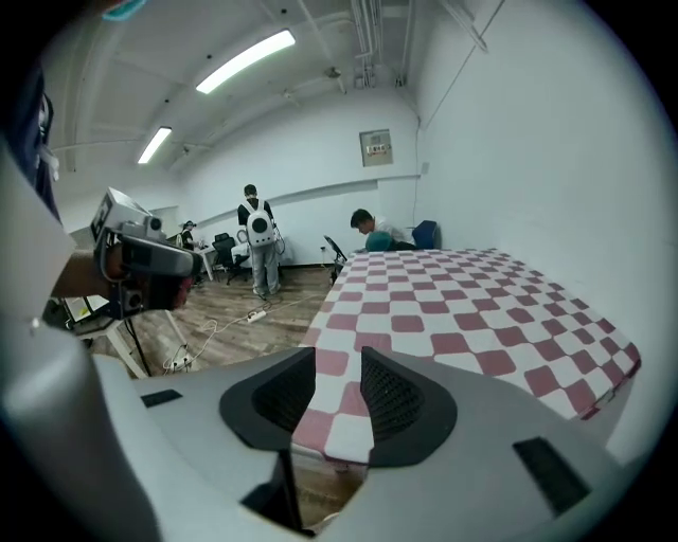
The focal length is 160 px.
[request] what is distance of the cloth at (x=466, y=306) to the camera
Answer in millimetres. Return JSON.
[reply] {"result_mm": 399}
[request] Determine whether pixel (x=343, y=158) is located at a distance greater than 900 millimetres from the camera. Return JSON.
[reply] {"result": true}
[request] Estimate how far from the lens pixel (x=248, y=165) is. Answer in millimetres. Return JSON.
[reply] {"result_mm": 2560}
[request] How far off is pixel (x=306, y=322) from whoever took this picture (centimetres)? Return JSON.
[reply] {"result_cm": 162.8}
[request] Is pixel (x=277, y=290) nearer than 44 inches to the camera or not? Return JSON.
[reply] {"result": false}
